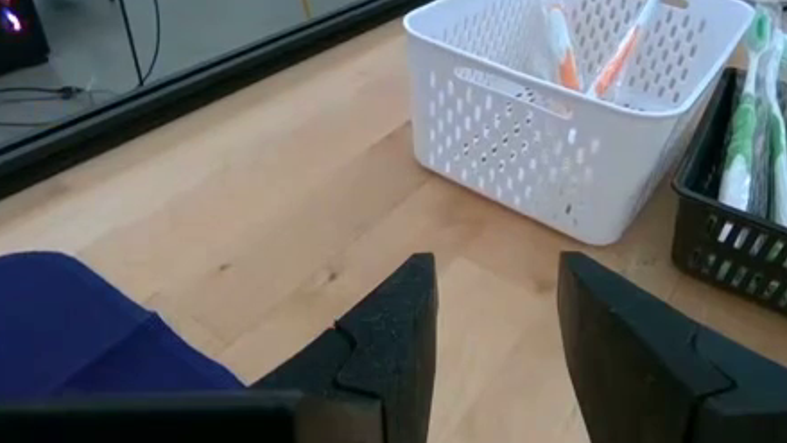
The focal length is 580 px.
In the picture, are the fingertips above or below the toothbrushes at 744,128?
Below.
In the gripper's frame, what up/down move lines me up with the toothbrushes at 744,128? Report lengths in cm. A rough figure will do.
Down by 3 centimeters.
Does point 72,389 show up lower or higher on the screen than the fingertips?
Lower.
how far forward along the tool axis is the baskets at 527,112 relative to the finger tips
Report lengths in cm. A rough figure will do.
About 16 centimeters.
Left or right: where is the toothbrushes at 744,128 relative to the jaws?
Right.
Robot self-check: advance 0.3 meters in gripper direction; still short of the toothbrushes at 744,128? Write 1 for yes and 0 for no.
0
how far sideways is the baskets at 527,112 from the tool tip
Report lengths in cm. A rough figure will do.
Right by 3 centimeters.
